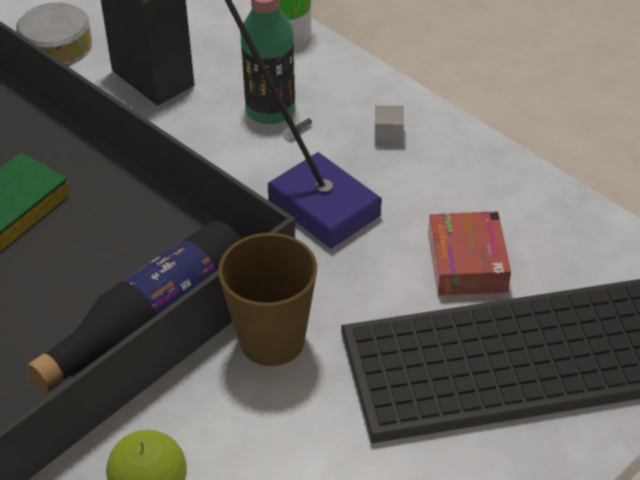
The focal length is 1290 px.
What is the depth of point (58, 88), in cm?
141.7
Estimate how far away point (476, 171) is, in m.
1.370
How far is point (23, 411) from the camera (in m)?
1.153
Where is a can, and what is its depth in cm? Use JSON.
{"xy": [57, 30], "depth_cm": 149.3}
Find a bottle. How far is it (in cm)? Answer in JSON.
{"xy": [134, 303], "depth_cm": 115.4}
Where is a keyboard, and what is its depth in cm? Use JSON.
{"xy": [496, 360], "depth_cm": 117.0}
